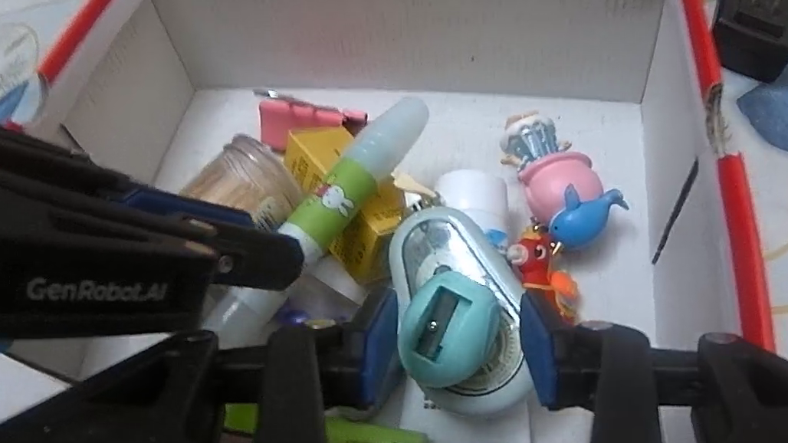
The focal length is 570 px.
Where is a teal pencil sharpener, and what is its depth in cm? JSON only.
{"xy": [447, 331], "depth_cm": 17.7}
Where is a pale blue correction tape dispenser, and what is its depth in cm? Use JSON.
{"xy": [451, 239], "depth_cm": 21.1}
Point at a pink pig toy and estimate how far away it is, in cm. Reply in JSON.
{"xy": [558, 178], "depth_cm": 24.3}
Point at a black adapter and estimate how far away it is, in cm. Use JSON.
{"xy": [757, 21], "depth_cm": 28.8}
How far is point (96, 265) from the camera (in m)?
0.089
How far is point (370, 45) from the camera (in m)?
0.296
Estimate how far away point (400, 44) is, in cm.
29.4
